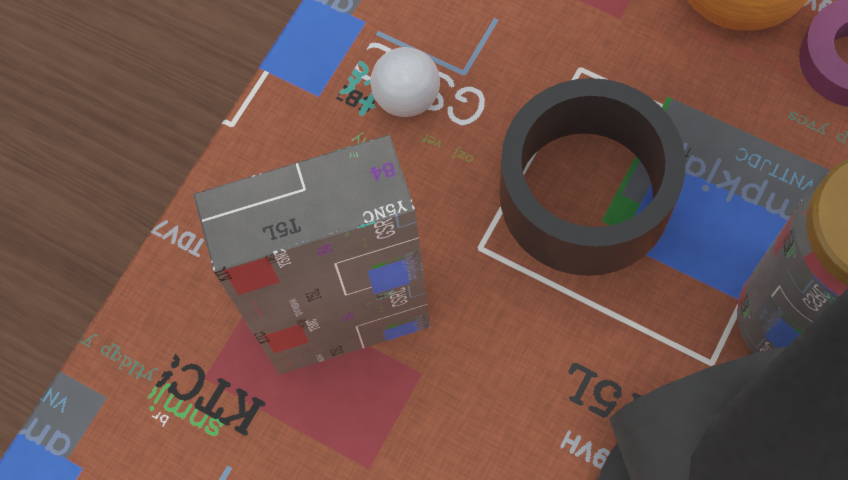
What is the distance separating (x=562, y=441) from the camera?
0.638m

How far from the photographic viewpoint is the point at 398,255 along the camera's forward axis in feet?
1.776

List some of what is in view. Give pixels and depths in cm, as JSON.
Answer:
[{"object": "box", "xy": [320, 253], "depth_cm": 51.0}, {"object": "ball", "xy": [405, 82], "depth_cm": 67.3}]

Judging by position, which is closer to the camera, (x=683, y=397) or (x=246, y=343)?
(x=683, y=397)

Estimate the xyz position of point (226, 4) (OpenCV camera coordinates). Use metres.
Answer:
(-0.297, -0.354, 1.817)

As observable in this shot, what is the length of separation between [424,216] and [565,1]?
0.162m

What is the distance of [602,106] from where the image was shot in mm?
664

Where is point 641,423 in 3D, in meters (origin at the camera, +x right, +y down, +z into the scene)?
(0.092, 0.078, 0.510)

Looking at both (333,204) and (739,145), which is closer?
(333,204)

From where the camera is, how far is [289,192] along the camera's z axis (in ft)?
1.648

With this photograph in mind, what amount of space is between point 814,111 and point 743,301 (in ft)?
0.444

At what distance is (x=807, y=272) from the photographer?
0.529 metres

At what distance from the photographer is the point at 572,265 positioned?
25.82 inches

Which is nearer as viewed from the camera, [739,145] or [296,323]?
[296,323]

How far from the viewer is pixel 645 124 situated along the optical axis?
0.654 metres

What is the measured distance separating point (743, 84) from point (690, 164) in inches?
2.40

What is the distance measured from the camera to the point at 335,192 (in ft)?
1.645

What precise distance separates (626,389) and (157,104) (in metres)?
1.255
